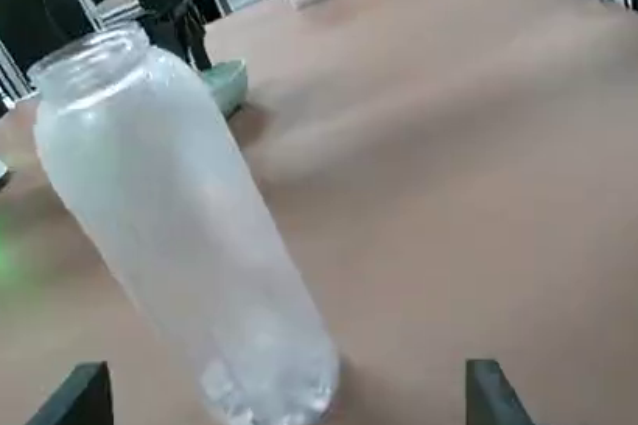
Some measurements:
L/R offset to the bottle from the tips?
Options: 55 mm left | 55 mm right
Answer:
55 mm left
Measure how far the bottle sits above or below the gripper's centerline in the wrist view. Use millimeters.
Answer:
4 mm up
Ignoring left-right and up-down, how far ahead of the fingers along the tool axis is the bottle?
Options: 75 mm | 130 mm | 43 mm | 25 mm
Answer:
130 mm
